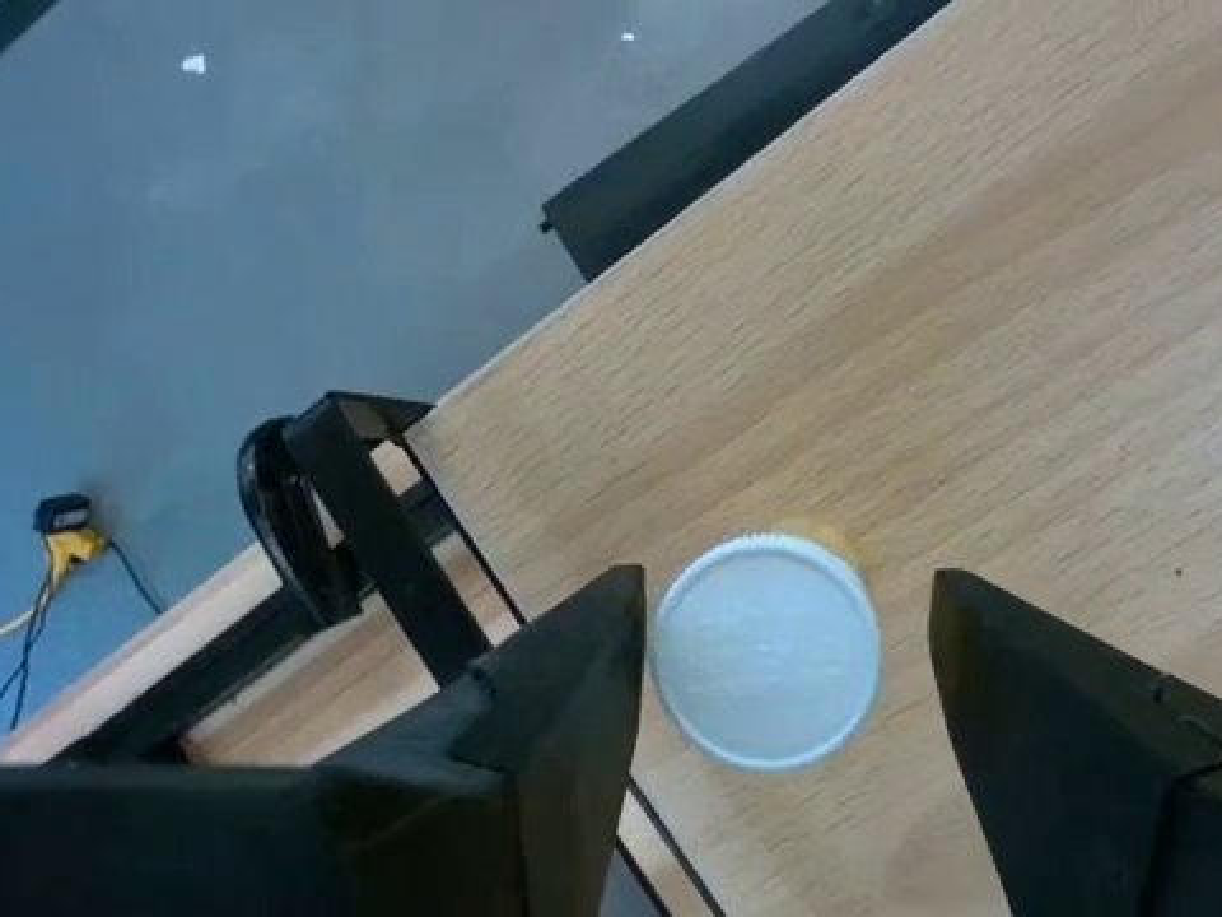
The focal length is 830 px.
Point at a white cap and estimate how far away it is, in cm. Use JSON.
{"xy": [772, 648], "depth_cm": 8.4}
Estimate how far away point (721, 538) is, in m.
0.15
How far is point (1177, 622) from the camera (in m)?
0.14
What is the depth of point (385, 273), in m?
0.95
